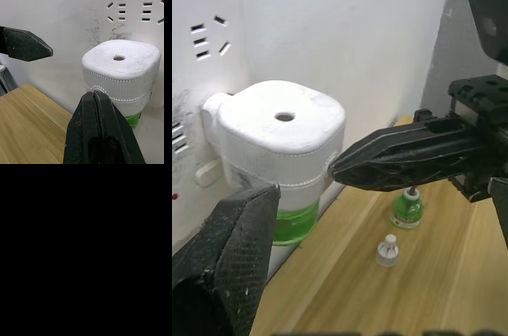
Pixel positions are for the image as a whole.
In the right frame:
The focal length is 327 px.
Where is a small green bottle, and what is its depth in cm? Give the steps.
Pixel: (407, 209)
Opposite edges: (391, 208), (423, 208)
Size in the image = 423 - 391 = 32 px
True size ≈ 4.2 cm
Distance = focal length · true size / size in the image = 327 · 4.2 / 32 = 42.9 cm
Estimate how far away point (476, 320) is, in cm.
33.8
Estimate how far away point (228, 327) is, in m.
0.067
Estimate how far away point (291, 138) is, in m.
0.133
